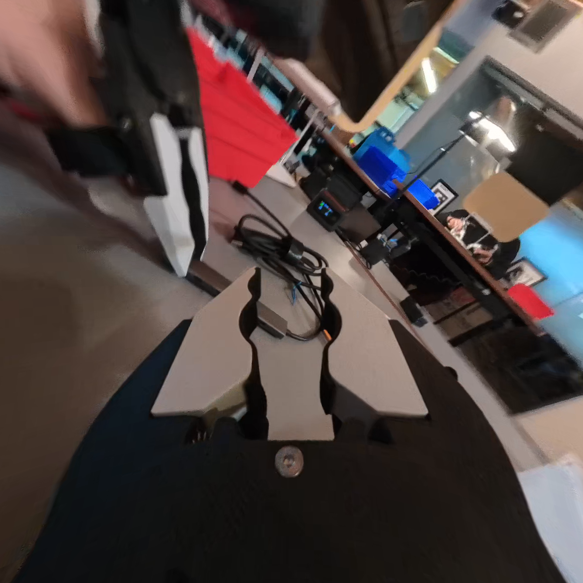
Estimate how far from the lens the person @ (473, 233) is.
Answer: 146 centimetres
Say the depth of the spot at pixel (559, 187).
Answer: 114 centimetres
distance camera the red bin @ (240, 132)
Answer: 29 centimetres
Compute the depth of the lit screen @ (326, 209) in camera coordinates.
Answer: 50 centimetres
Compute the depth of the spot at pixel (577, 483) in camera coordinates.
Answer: 19 centimetres
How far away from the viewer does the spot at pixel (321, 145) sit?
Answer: 206 centimetres
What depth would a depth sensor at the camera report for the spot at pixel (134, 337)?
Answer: 15 centimetres
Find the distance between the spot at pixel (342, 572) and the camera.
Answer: 4 centimetres
